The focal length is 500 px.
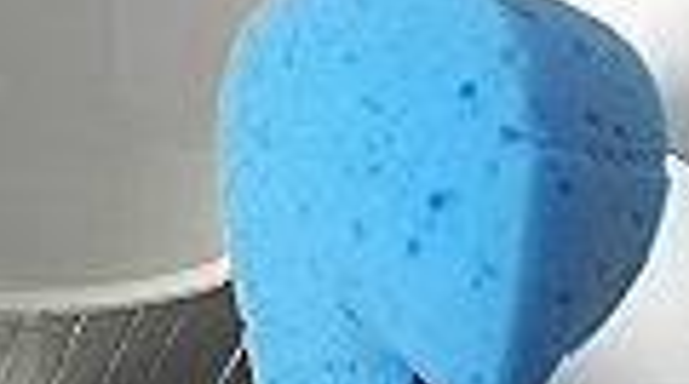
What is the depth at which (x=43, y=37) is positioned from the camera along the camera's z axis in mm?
334

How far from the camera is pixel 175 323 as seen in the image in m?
0.872

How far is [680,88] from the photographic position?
20.3 cm

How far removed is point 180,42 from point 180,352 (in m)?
0.708

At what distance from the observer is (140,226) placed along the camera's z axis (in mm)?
410

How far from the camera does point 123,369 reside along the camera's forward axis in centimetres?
88.4

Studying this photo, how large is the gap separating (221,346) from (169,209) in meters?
0.629

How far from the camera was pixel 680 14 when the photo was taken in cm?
20.2

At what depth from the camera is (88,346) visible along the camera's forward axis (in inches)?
32.07

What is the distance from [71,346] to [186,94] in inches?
23.42

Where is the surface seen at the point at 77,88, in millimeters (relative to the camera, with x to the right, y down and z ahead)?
(-186, -73, 356)

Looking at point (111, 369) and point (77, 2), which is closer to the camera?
point (77, 2)

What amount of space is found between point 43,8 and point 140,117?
93 mm

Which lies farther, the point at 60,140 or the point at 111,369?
the point at 111,369

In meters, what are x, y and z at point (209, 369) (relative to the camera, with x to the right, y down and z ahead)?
(-0.257, 0.341, 0.996)

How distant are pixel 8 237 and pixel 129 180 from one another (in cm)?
8.7

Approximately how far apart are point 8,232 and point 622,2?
0.412m

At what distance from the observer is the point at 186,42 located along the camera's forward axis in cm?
36.6

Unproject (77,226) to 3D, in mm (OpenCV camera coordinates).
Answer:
(-201, 26, 391)

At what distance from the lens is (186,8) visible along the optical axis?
354 millimetres
